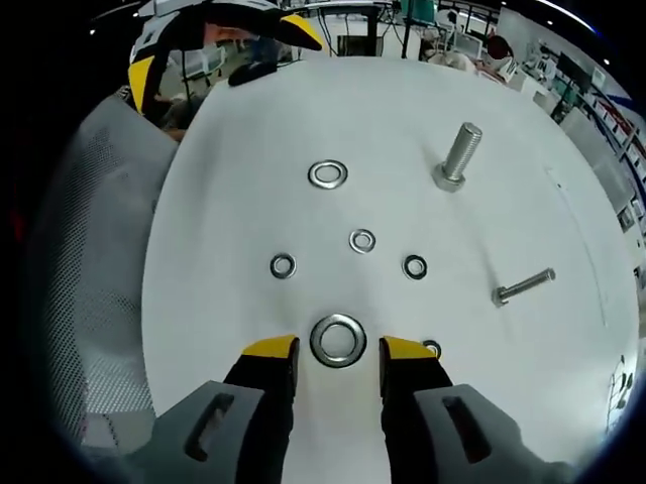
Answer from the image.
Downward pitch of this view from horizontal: 63 deg
